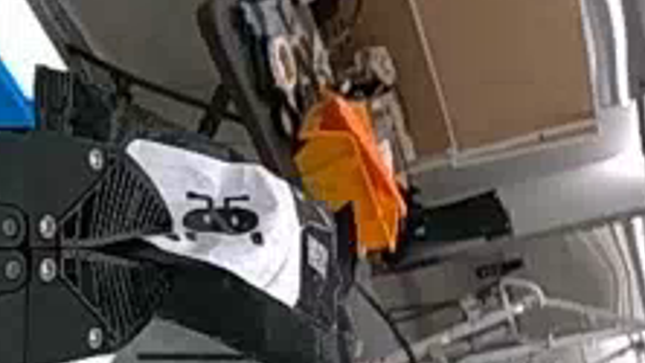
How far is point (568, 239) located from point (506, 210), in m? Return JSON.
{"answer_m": 0.56}

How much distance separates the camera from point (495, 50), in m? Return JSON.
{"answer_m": 3.56}

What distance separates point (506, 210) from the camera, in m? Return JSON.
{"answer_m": 5.26}

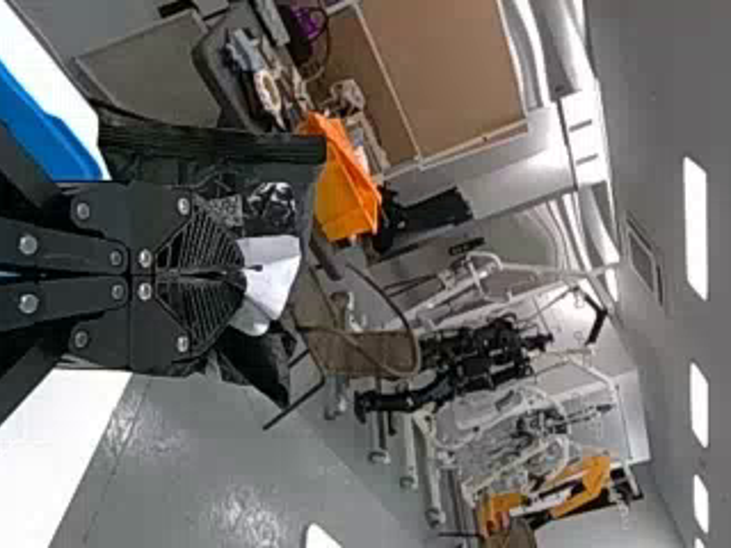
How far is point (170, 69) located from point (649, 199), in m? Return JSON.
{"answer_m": 4.16}

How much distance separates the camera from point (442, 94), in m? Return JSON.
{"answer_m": 3.55}

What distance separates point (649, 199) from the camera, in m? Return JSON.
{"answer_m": 4.35}

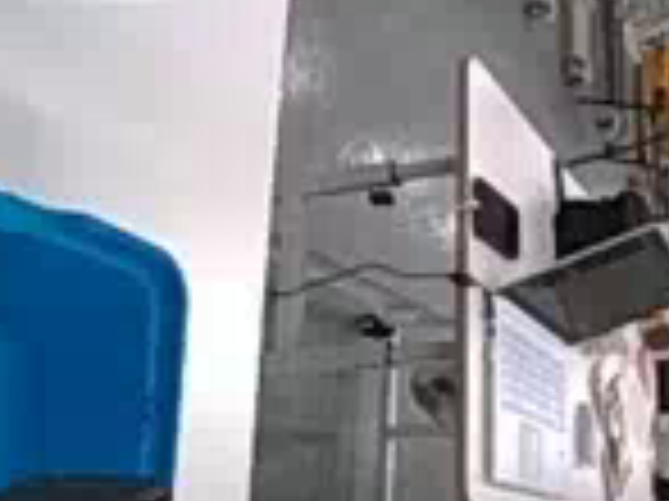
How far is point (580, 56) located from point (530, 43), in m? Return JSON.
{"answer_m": 0.65}

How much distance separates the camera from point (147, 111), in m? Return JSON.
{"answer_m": 0.60}

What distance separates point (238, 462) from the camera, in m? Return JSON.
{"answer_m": 0.65}

